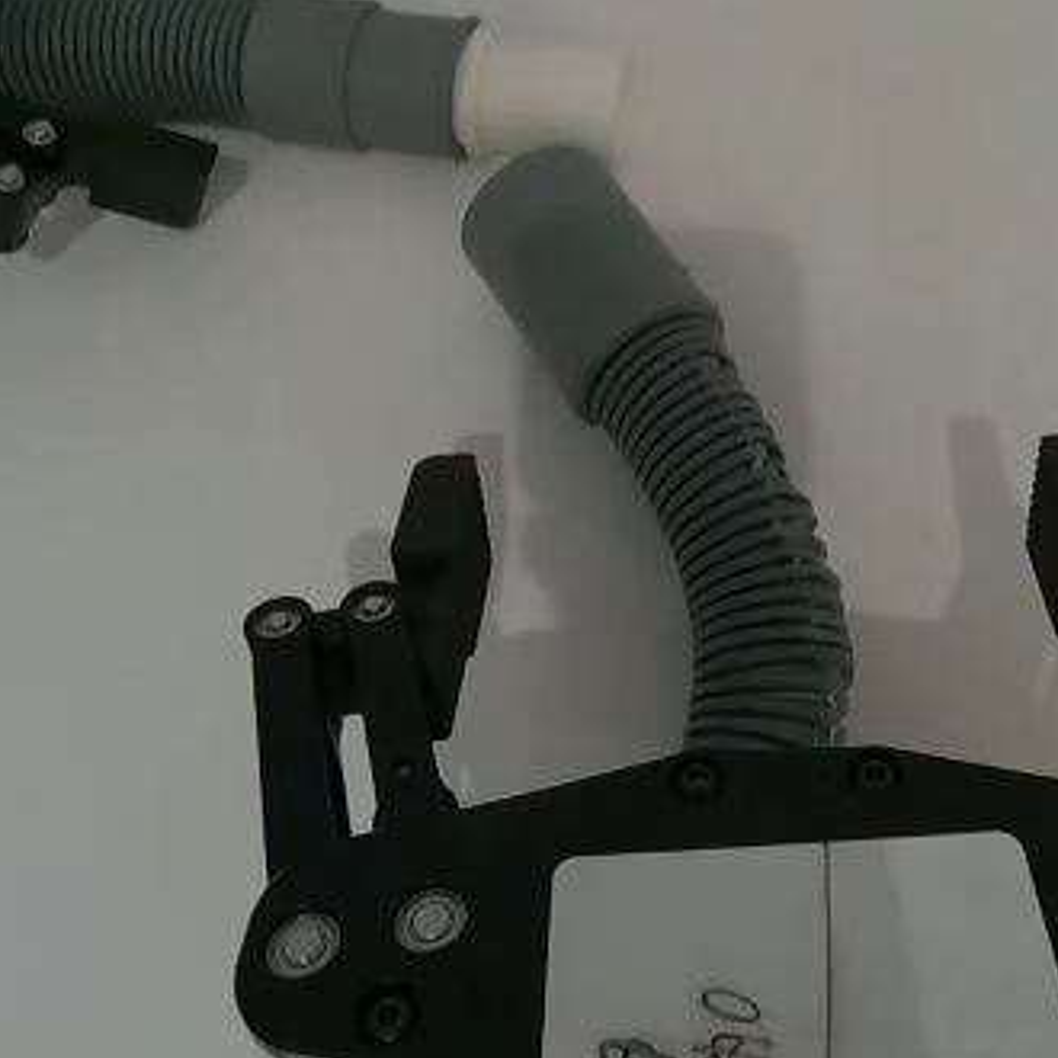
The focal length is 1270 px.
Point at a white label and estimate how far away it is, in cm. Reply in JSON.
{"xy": [755, 953], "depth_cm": 10.1}
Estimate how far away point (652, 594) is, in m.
0.183
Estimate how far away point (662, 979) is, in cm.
9.9
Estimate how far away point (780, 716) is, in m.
0.153
